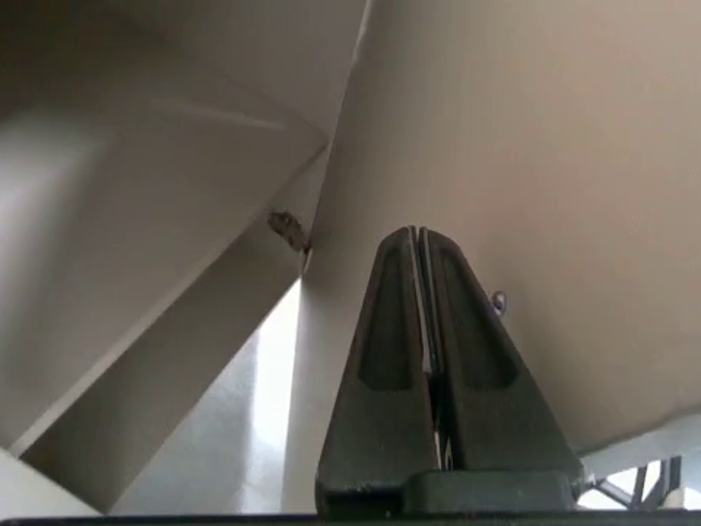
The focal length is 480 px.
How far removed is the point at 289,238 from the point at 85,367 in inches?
16.04

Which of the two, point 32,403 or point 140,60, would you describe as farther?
point 140,60

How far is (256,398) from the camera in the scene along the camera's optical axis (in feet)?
2.378

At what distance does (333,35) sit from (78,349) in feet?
1.179

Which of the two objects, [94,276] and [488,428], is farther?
[94,276]

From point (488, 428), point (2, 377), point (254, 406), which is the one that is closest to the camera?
point (488, 428)

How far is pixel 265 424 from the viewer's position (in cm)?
71.0

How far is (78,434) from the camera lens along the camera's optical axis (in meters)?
0.535

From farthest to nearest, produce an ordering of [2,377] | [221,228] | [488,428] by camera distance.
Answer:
[221,228]
[2,377]
[488,428]

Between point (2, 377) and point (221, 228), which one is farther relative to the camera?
point (221, 228)

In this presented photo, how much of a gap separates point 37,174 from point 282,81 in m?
0.256

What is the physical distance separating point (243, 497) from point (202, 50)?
562mm

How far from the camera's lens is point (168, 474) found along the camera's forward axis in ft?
2.099

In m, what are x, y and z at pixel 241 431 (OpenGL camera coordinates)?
(-0.156, -0.243, -0.695)

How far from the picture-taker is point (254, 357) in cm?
75.4

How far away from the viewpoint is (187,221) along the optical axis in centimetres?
44.0

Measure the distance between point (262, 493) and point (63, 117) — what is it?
51.9 cm

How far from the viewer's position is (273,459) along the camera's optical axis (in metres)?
0.688

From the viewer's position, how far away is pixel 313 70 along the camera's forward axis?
510 mm

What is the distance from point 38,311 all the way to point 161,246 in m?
0.102

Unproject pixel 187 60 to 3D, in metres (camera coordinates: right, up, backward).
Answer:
(-0.175, 0.220, -0.530)

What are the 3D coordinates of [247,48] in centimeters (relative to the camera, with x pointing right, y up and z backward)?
(-10.9, 22.8, -51.7)

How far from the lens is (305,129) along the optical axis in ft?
1.835
